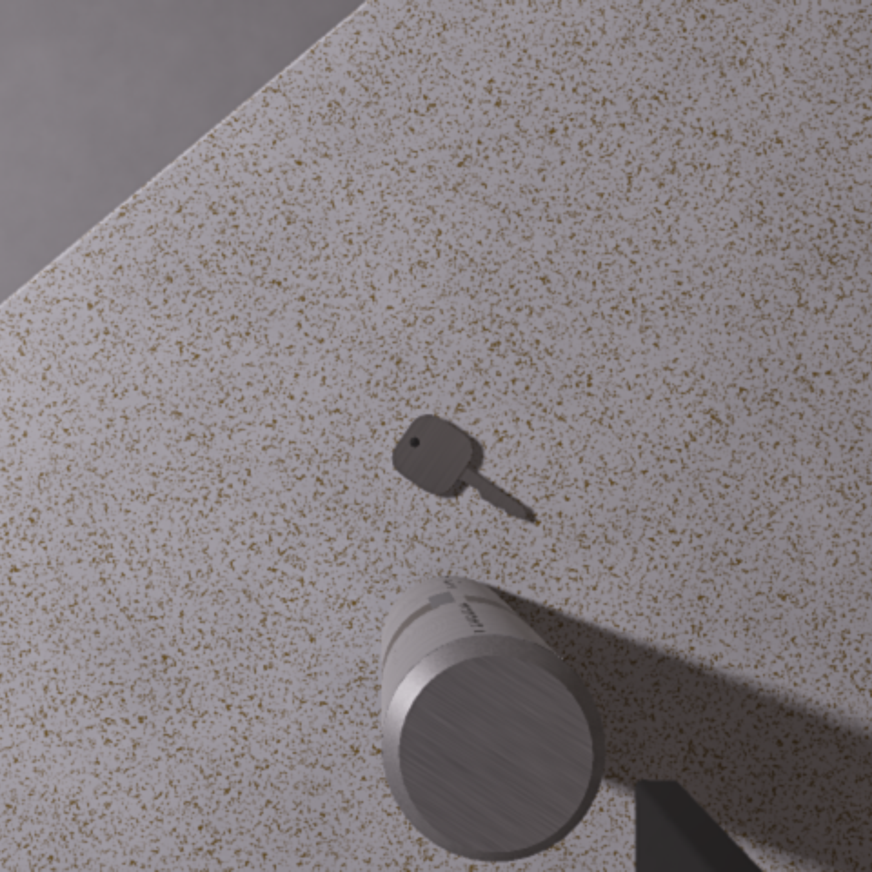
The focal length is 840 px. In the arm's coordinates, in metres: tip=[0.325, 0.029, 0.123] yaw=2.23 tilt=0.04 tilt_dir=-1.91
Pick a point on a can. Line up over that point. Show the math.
Can: pixel (484, 725)
Going straight down, the gripper lands at: (350, 629)
Error right in the image ≈ 0.035 m
Error up in the image ≈ 0.002 m
Image right, in the arm's axes = (cos(yaw), sin(yaw)) = (cos(2.23), sin(2.23)) = (-0.612, 0.790)
Image up, in the arm's axes = (-sin(yaw), cos(yaw)) = (-0.790, -0.612)
Move = error right × image right + error up × image up = 0.035 × (-0.612, 0.790) + 0.002 × (-0.790, -0.612) = (-0.023, 0.026) m
Goal = tip + move = (0.325, 0.029) + (-0.023, 0.026) = (0.302, 0.055) m
Length of the move = √((-0.023)² + 0.026²) = 0.035 m
Lined up already (within 0.02 m)? 0.035 ≥ 0.02, so no
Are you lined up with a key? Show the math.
Key: pixel (444, 462)
Going straight down, the gripper lands at: (350, 629)
Error right in the image ≈ 0.036 m
Error up in the image ≈ 0.066 m
Image right, in the arm's axes = (cos(yaw), sin(yaw)) = (cos(2.23), sin(2.23)) = (-0.612, 0.790)
Image up, in the arm's axes = (-sin(yaw), cos(yaw)) = (-0.790, -0.612)
Move = error right × image right + error up × image up = 0.036 × (-0.612, 0.790) + 0.066 × (-0.790, -0.612) = (-0.074, -0.012) m
Goal = tip + move = (0.325, 0.029) + (-0.074, -0.012) = (0.251, 0.017) m
Length of the move = √((-0.074)² + (-0.012)²) = 0.075 m
Lined up (within 0.02 m)? 0.075 ≥ 0.02, so no
